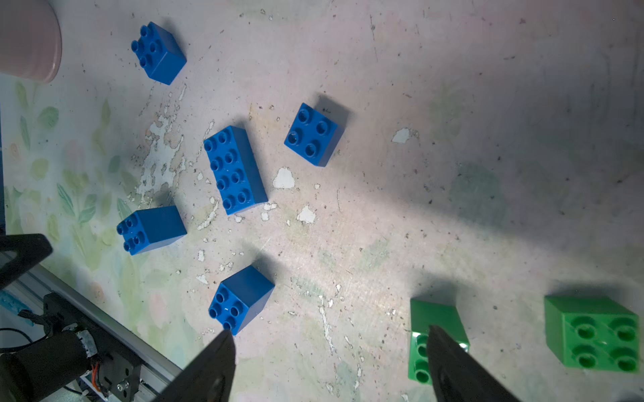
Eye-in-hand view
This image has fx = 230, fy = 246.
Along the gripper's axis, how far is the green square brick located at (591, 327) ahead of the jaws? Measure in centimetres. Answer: 2.2 centimetres
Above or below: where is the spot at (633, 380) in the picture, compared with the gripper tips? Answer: below
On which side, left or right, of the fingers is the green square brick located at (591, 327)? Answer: right
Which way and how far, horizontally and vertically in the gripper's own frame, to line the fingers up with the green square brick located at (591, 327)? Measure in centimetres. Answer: 14.6 centimetres to the right, then 2.3 centimetres down
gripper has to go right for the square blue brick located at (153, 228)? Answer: nope
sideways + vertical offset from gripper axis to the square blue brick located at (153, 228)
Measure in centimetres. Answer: 16.5 centimetres to the left, then 2.5 centimetres down
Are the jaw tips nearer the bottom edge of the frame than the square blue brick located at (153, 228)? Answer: yep
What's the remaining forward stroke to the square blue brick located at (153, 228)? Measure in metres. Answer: 0.120 metres
